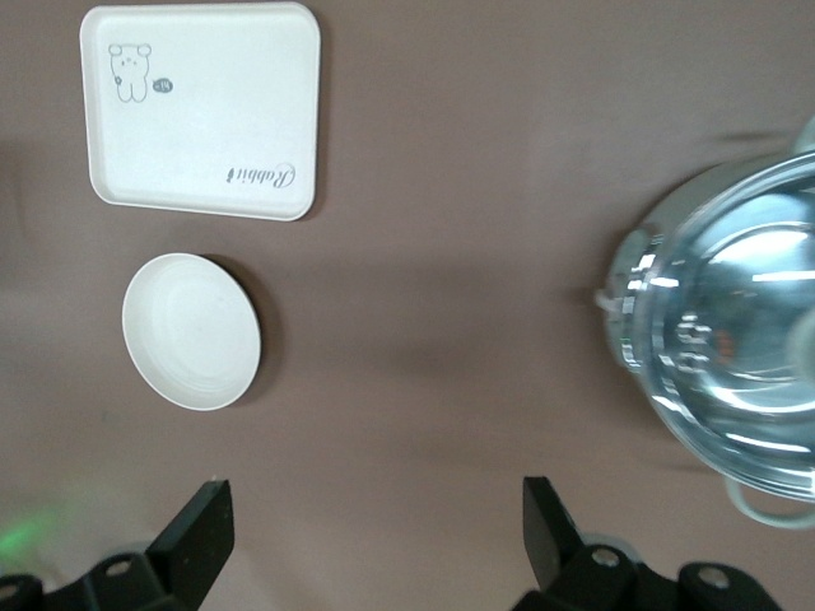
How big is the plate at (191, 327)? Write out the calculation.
Physical size ≈ 20.0 cm
Opposite edges: (155, 258), (228, 404)
Size in the image = √((228 − 155)² + (404 − 258)²) = 163 px
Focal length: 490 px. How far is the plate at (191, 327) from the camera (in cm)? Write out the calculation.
Distance = focal length × physical size / size in the image = 490 × 20.0 / 163 = 60.1 cm
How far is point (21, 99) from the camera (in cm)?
62.5
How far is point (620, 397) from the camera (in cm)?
49.5
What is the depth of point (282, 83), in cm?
52.3
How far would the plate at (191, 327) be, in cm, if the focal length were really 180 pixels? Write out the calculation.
Distance = focal length × physical size / size in the image = 180 × 20.0 / 163 = 22.1 cm
